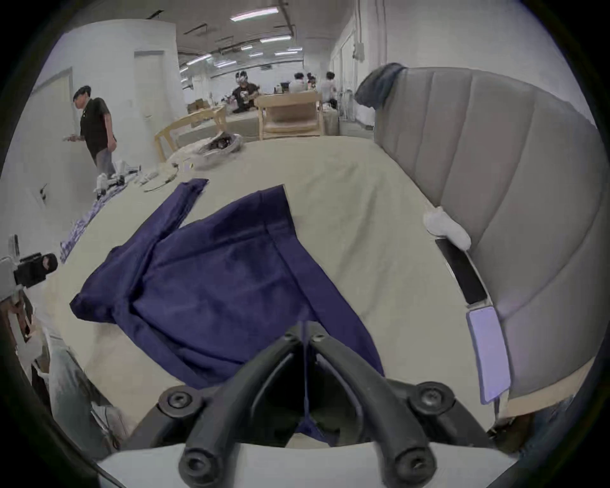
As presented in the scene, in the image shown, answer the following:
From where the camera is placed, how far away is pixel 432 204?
40.9cm

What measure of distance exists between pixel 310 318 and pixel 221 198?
40.0cm

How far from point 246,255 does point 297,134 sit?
4.594 feet

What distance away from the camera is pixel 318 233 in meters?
0.346

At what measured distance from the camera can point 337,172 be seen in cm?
52.6

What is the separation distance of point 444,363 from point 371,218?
0.311m

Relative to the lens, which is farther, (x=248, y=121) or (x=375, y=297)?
(x=248, y=121)

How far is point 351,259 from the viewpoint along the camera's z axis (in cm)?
30.2

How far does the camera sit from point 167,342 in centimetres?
19.5

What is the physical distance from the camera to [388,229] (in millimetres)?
348

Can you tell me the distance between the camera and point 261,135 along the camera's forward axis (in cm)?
137.5

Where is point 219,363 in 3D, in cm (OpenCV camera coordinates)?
(-10.5, 14.7, 17.6)

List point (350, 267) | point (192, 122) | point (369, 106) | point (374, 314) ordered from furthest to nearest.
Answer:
point (192, 122), point (369, 106), point (350, 267), point (374, 314)

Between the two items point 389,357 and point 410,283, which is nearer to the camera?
point 389,357

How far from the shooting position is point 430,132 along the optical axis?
34.8 cm

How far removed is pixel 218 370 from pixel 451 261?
43.0 cm

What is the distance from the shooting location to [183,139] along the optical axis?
5.388 feet

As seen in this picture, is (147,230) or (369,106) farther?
(369,106)

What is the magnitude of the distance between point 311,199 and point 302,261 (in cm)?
19.6

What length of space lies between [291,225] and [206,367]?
27.7 centimetres

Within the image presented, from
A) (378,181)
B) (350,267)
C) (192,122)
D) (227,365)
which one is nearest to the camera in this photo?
(227,365)

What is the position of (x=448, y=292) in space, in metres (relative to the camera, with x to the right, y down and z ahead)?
(0.248, 0.082, 0.242)

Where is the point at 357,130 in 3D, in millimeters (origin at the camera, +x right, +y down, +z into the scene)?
(1023, -2247, 2999)
